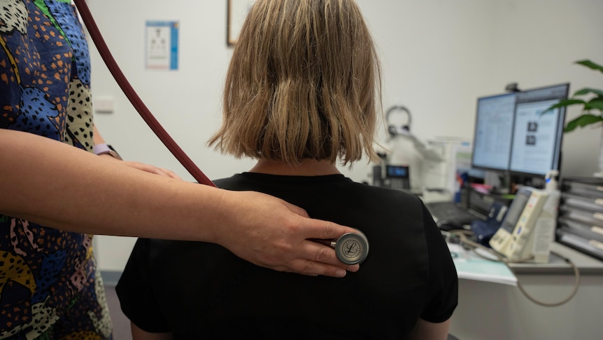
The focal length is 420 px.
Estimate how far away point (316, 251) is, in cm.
55.0
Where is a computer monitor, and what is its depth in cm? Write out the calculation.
Position in the image: (537, 131)
Opposite edges: (529, 175), (545, 87)
Size in the image = sqrt((545 - 529)**2 + (175 - 87)**2) = 89 px
Real size ~ 27.0 cm
Distance = focal length * real size / size in the image = 420 * 27.0 / 89 = 127.4 cm
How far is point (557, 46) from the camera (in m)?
1.607
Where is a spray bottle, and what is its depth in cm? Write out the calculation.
Position in the image: (547, 219)
Opposite edges: (540, 262), (555, 170)
Size in the image = sqrt((555 - 540)**2 + (262 - 170)**2) = 93 px
Real size ~ 23.5 cm
Distance = focal length * real size / size in the image = 420 * 23.5 / 93 = 106.1 cm
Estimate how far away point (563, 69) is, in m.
1.578
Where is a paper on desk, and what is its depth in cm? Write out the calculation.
Position in the image: (480, 267)
Opposite edges: (450, 254), (516, 282)
Size in the image = sqrt((516 - 450)**2 + (282 - 254)**2) = 72 px
Real size ~ 17.8 cm
Distance = focal length * real size / size in the image = 420 * 17.8 / 72 = 103.8 cm
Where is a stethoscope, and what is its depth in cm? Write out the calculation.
Position in the image: (349, 247)
Opposite edges: (310, 240), (368, 249)
Size in the image = sqrt((368 - 310)**2 + (249 - 240)**2) = 59 px
Real size ~ 7.8 cm
Distance = focal length * real size / size in the image = 420 * 7.8 / 59 = 55.5 cm
